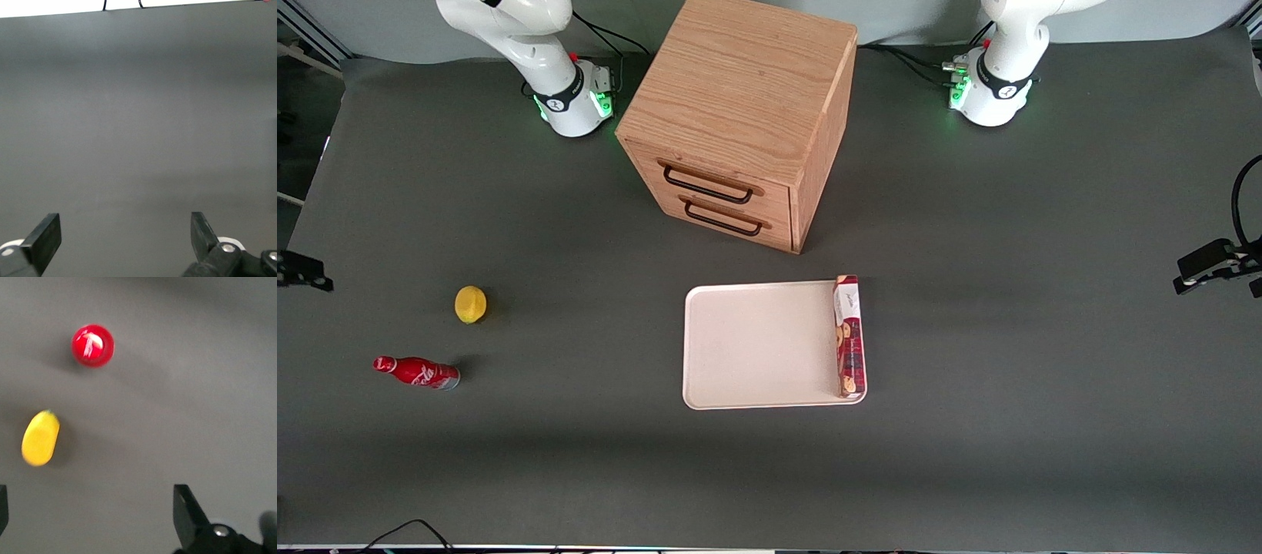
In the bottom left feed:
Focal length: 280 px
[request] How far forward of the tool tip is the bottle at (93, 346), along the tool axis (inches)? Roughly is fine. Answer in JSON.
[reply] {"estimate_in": 7}
